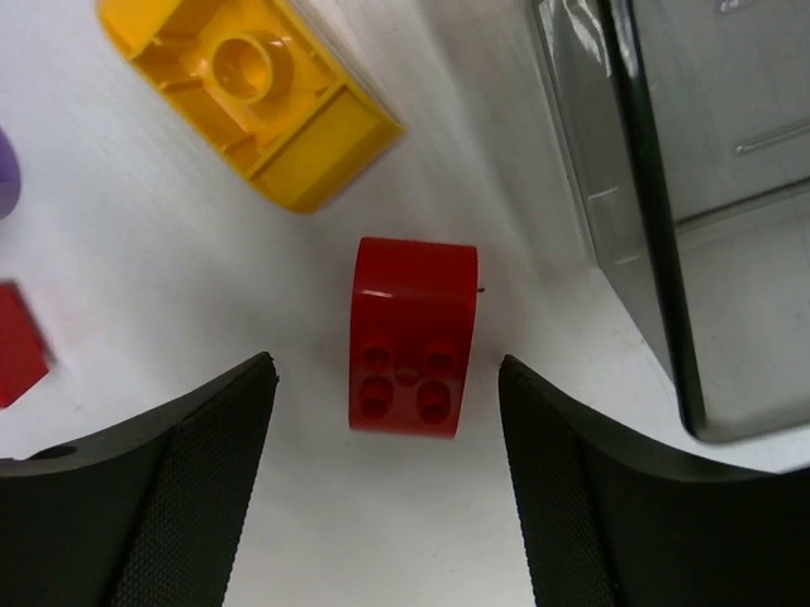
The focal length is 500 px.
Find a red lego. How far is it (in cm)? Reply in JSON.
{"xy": [414, 296], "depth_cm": 12.3}
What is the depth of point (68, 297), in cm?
14.9
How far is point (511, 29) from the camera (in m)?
0.110
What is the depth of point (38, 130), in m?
0.126
